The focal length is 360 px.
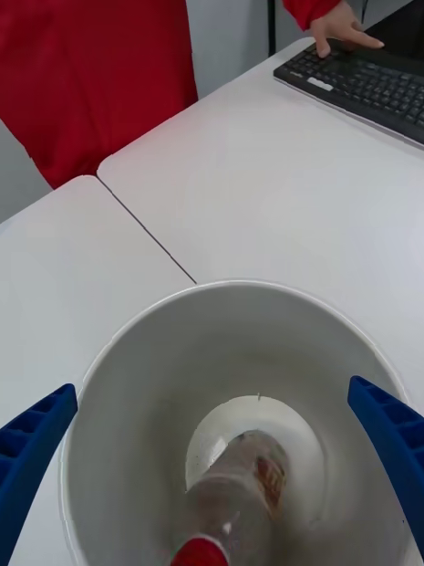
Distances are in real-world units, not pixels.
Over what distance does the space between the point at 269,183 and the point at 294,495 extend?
0.465 m

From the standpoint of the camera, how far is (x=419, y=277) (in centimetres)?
47.2

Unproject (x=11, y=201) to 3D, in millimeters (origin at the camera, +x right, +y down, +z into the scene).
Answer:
(-822, -335, 1459)

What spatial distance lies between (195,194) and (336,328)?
1.459ft

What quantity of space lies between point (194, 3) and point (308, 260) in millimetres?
1479

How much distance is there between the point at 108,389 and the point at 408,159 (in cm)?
59.4

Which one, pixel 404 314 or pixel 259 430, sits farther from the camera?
pixel 404 314

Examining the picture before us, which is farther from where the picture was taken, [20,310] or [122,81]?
[122,81]

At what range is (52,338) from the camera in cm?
52.3

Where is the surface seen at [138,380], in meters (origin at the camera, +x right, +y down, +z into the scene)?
(-0.059, 0.077, 0.284)

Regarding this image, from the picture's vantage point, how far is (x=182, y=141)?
2.348ft

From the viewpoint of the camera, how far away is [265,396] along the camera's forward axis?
40.2 cm

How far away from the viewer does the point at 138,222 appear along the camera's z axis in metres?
0.617

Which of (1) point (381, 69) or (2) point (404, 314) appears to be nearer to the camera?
(2) point (404, 314)

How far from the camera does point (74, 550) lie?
0.183 meters

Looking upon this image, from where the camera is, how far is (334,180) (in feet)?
1.956

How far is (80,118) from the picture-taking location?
66.4cm

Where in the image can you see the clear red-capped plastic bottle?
[234,506]
